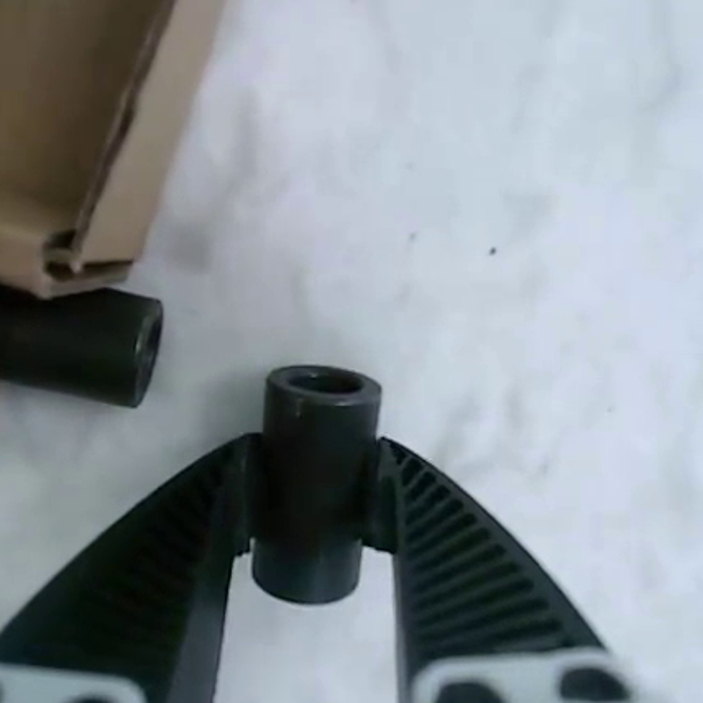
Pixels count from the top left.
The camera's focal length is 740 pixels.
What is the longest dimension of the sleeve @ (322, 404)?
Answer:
It measures roughly 3.8 cm.
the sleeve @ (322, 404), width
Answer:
Maybe 1.6 cm.
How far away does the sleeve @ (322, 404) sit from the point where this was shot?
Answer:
Around 11.1 cm.
